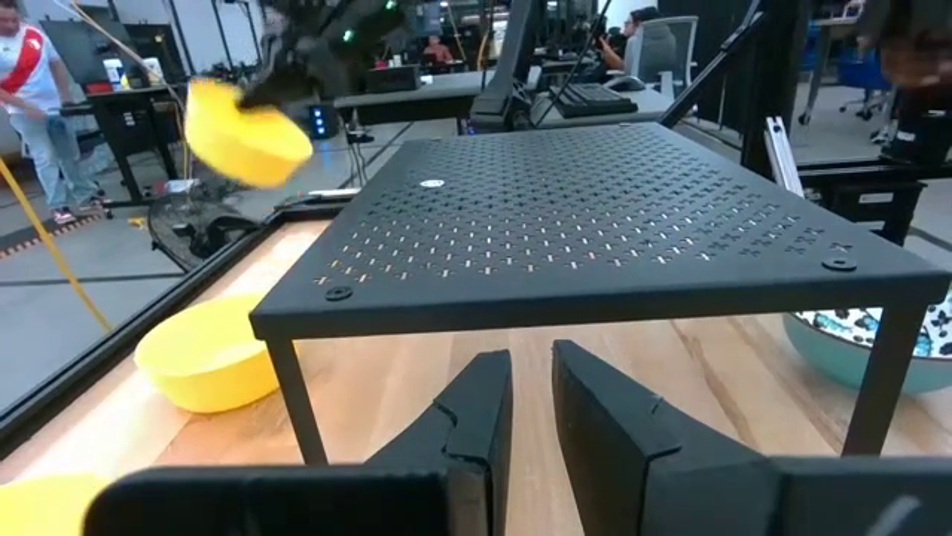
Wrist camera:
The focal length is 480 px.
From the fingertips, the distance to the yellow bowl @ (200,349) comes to 40 cm.
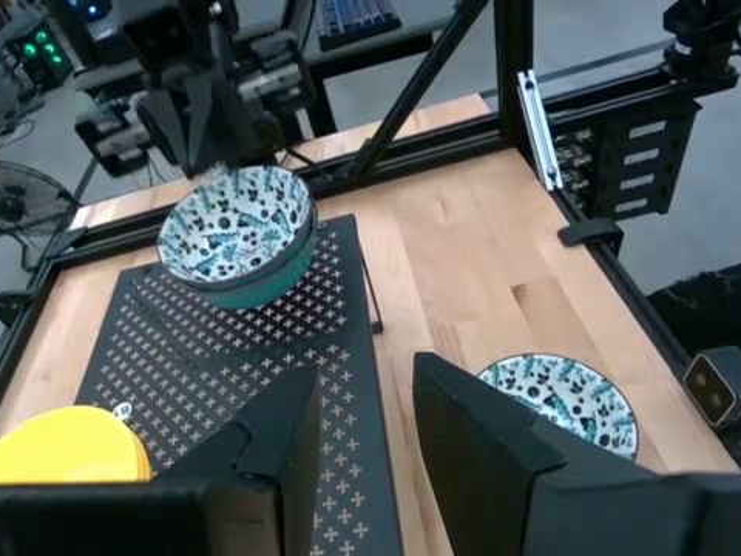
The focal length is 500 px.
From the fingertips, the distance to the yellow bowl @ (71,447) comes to 23 cm.
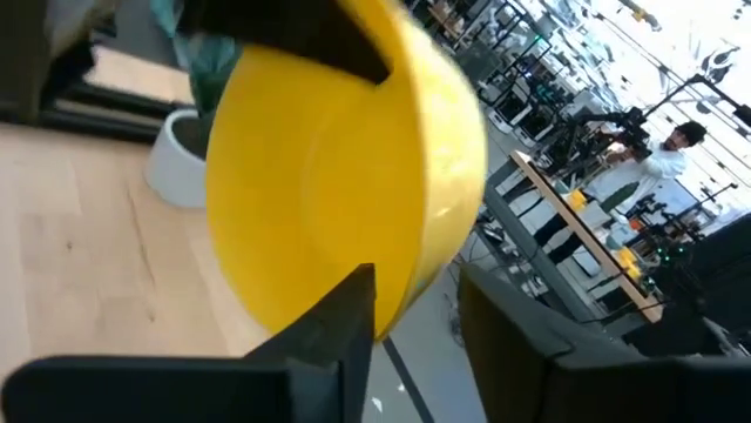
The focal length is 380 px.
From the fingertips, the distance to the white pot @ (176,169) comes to 36 cm.
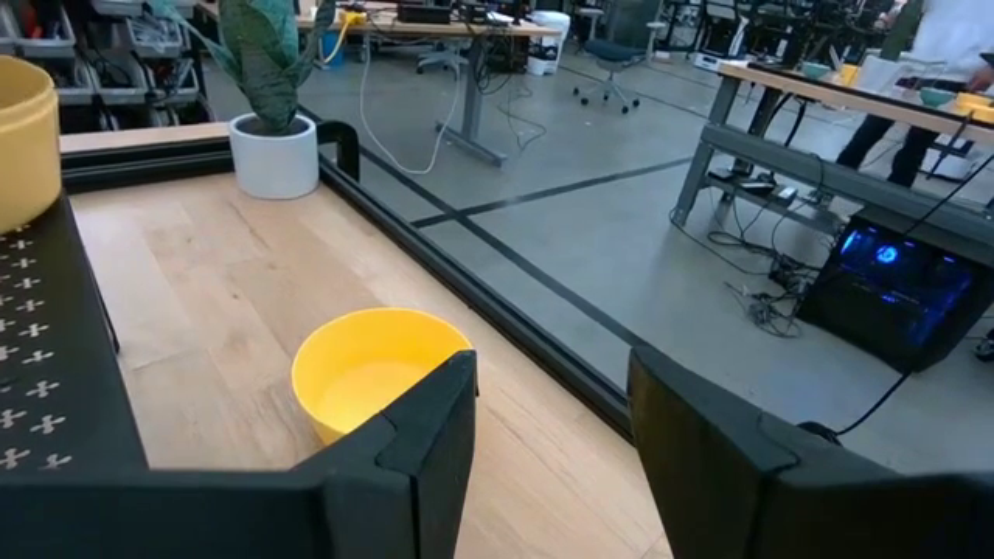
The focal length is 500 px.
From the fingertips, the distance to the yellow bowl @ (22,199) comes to 25 cm.
